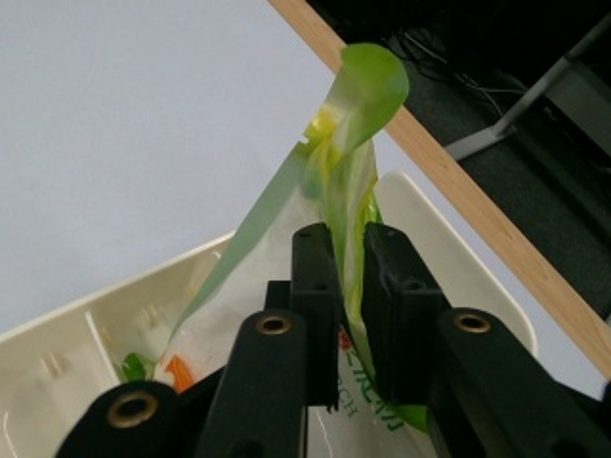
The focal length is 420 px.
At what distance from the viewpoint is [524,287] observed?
344 mm

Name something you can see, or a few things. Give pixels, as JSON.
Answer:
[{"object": "green film", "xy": [352, 205]}]

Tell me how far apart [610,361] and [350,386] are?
1.162ft

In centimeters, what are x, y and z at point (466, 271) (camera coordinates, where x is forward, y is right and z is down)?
(22.1, 8.6, 2.3)

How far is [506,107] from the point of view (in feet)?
5.263

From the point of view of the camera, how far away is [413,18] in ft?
5.353

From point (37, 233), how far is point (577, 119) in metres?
1.547

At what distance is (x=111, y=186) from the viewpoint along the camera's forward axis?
268 mm

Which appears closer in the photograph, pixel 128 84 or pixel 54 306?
pixel 54 306

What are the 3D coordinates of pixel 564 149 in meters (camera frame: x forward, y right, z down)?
(1.643, 1.038, -0.318)

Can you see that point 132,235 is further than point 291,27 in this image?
No

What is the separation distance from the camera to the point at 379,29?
1558mm

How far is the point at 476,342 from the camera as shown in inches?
2.54

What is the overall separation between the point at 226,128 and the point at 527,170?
1464 mm

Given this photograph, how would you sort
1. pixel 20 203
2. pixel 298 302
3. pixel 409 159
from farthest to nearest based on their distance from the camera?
pixel 409 159 > pixel 20 203 > pixel 298 302

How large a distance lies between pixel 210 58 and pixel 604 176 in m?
1.750

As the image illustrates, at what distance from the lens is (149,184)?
0.278m

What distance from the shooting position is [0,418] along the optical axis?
0.605 ft
